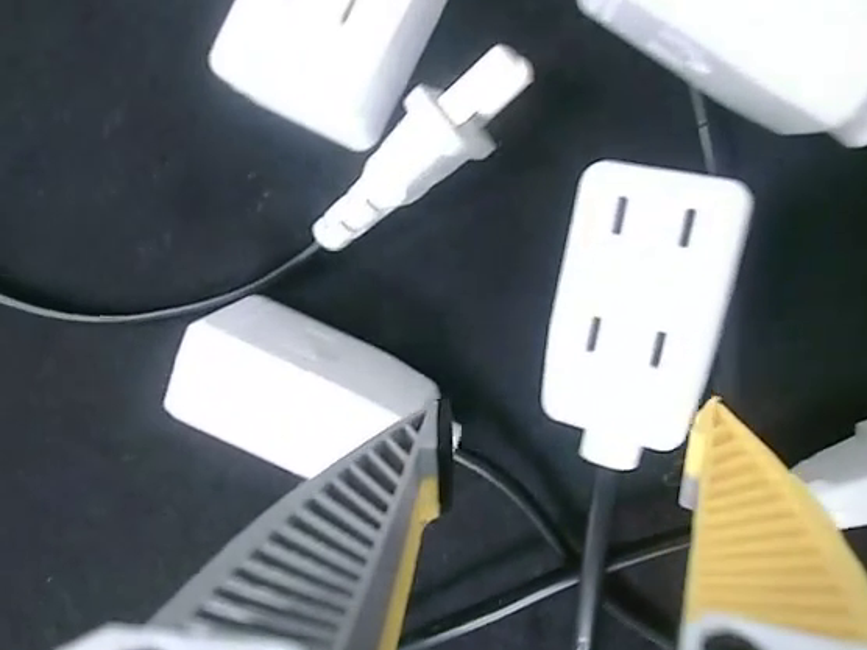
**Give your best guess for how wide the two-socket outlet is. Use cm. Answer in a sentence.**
To grasp the two-socket outlet, the gripper must open about 3.0 cm.

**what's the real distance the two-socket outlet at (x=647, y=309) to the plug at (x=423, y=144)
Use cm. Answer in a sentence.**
Measured point to point, the two-socket outlet and the plug are 5.1 cm apart.

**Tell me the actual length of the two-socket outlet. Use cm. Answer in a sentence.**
The actual length of the two-socket outlet is close to 5.7 cm.

